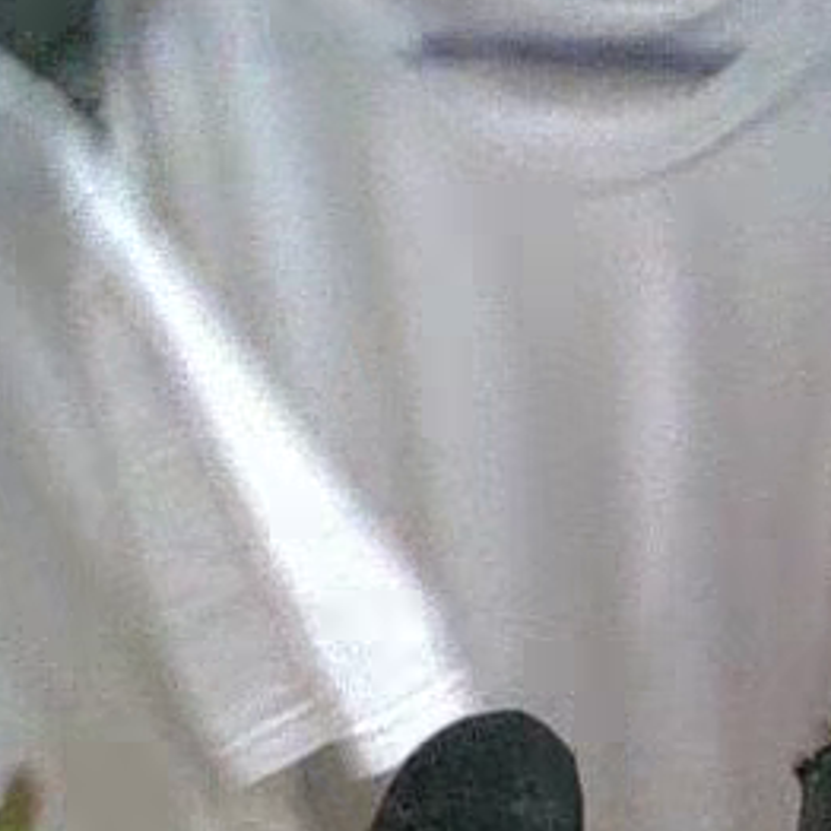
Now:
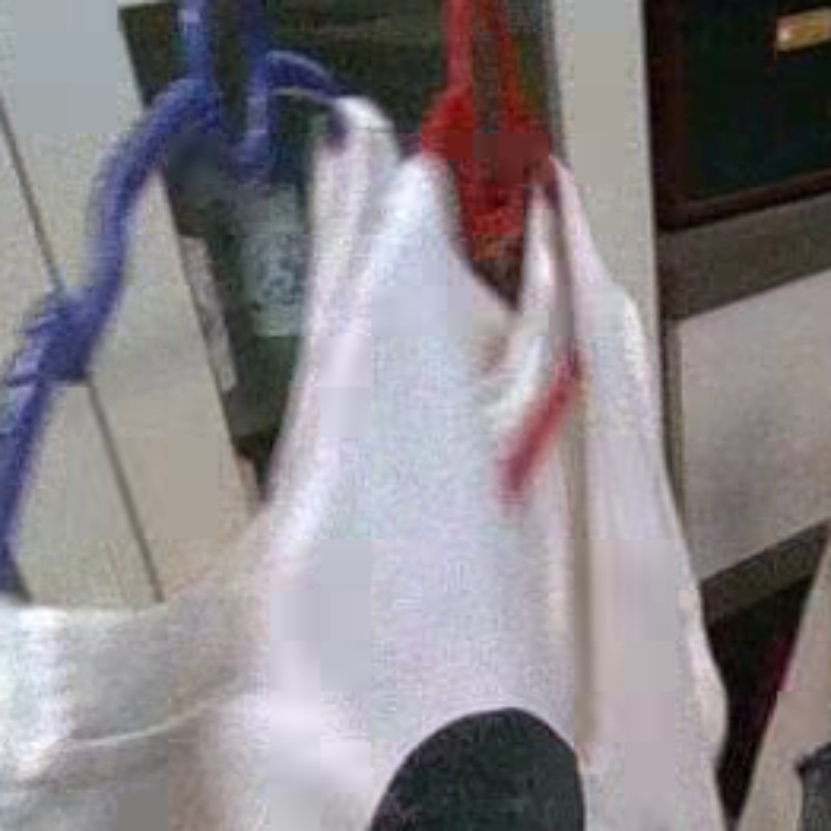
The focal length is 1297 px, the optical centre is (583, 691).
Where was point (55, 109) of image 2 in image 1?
out of view
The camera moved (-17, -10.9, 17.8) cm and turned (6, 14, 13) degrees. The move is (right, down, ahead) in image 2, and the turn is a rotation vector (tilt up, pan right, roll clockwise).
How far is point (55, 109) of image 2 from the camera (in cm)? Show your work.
Match in image 1: out of view, so can't triangulate
Depth ≈ 54.5 cm
